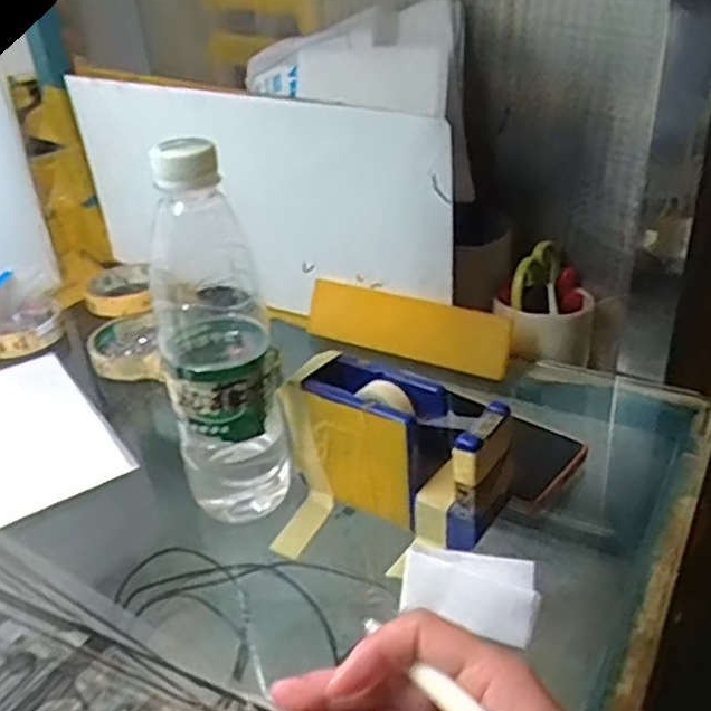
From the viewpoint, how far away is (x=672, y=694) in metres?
0.979

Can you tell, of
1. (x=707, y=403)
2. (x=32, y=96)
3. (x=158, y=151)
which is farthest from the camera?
(x=32, y=96)

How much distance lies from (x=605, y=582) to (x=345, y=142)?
0.426 metres

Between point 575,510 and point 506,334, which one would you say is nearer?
point 506,334

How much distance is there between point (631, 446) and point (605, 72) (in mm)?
298

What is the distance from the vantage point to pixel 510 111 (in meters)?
0.643

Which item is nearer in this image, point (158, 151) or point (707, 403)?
point (158, 151)

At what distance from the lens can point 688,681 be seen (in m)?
0.987

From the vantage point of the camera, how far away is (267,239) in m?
0.682

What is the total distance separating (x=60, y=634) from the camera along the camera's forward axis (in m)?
0.392

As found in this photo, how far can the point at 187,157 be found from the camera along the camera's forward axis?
1.174ft

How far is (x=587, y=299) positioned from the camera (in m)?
0.644

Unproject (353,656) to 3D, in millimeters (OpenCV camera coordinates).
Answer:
(-1, 117, 283)

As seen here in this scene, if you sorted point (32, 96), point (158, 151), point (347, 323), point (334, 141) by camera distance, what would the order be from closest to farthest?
point (158, 151)
point (334, 141)
point (347, 323)
point (32, 96)

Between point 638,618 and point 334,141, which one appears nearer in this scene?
point 638,618

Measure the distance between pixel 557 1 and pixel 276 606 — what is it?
0.544 metres

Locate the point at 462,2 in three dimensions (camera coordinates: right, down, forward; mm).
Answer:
(92, -303, 625)

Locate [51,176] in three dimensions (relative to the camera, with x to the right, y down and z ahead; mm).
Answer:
(-326, -193, 789)

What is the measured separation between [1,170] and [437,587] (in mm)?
600

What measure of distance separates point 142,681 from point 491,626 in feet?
0.572

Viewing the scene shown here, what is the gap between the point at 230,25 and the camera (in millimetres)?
799

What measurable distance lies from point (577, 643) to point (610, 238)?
34.2cm

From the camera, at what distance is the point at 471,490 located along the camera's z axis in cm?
38.9
